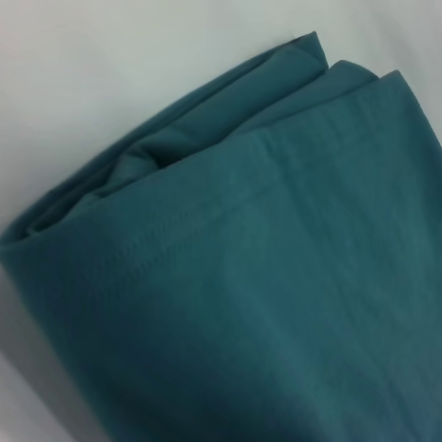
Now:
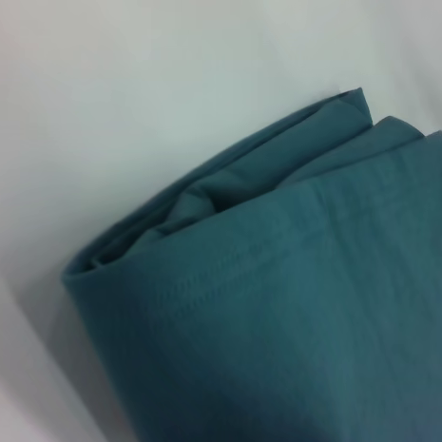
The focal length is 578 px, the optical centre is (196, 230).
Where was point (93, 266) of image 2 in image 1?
[27, 234]
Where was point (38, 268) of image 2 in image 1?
out of view
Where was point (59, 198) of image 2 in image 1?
out of view
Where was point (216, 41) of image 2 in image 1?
out of view
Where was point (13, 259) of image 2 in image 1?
out of view
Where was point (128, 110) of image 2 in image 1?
[60, 69]
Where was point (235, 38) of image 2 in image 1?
out of view
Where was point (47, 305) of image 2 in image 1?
out of view
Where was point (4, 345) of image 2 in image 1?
out of view
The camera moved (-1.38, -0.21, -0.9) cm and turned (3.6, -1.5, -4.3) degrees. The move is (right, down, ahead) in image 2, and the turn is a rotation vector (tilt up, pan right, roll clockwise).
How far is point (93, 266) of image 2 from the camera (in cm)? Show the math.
In image 1: (27, 234)
Lens distortion: small
With the camera's turn undone = (27, 234) rotated by (-3.6, 1.5, 4.3) degrees = (42, 258)
Disparity in x = 42 − 93 = -51 px
Pixels from centre = 42 − 196 = -154 px
Depth = (focal length × move right − pixels from centre × move ahead) ÷ disparity = (578 × (-1.38) − (-154) × (-0.9)) ÷ (-51) = (-797.64 − 138.6) ÷ (-51) = -936.24 ÷ (-51) = 18.4 cm
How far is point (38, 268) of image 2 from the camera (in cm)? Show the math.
In image 1: out of view, so can't triangulate
Depth by eye ≈ 18.0 cm
